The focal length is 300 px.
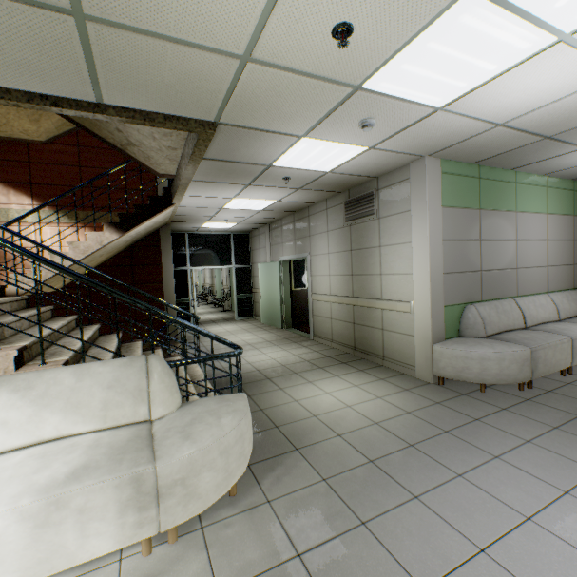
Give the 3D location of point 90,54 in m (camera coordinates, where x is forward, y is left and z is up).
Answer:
(2.06, 1.36, 1.61)

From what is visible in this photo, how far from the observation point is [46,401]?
7.16 ft

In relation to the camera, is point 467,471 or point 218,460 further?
point 467,471

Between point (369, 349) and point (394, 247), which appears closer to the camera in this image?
point (394, 247)

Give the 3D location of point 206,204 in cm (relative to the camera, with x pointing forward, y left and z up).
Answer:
(665, 179, 184)

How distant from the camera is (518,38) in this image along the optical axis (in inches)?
82.6

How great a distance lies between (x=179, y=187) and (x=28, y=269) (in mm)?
5053

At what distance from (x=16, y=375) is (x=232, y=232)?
30.9 feet

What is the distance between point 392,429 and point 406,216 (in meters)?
3.10

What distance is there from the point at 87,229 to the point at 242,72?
23.4 ft

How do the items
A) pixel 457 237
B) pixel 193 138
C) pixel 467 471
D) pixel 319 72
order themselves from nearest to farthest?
pixel 319 72
pixel 467 471
pixel 193 138
pixel 457 237

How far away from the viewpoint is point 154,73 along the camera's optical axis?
2.27 meters

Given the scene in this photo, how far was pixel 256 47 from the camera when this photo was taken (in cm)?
205

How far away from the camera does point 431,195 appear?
438cm

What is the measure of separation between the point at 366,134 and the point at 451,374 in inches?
132

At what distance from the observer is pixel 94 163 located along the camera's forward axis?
7.67 m

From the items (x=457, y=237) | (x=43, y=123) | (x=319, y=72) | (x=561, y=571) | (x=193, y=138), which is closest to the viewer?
(x=561, y=571)

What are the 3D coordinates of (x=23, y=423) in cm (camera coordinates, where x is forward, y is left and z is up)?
(210, 183, -93)

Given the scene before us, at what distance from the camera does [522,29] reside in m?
2.02

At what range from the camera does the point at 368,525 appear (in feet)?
6.88

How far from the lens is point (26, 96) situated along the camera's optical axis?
2.42 m

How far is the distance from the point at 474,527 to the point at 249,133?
12.8 ft

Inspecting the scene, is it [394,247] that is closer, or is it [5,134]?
[394,247]
